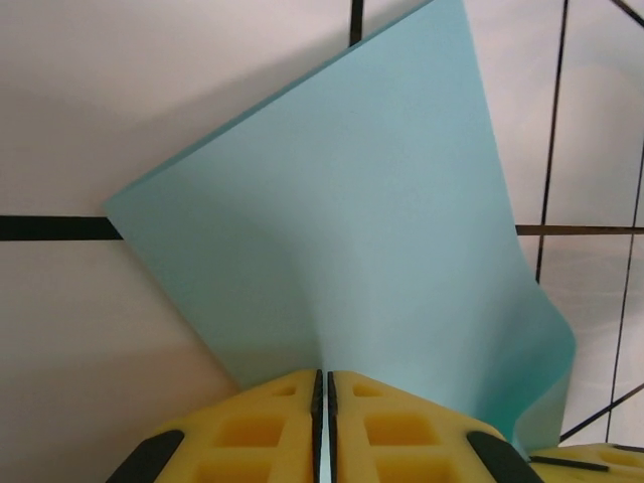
1. How much distance separates the camera from the spot at <551, 159>? Reply in plain English.
Depth: 6.1in.
2. How much distance separates the camera from the spot at <643, 176>? Reply in plain English.
Depth: 8.4in.
3. How much distance separates the camera from the spot at <37, 390>? Reply in plain English.
Depth: 2.6in.
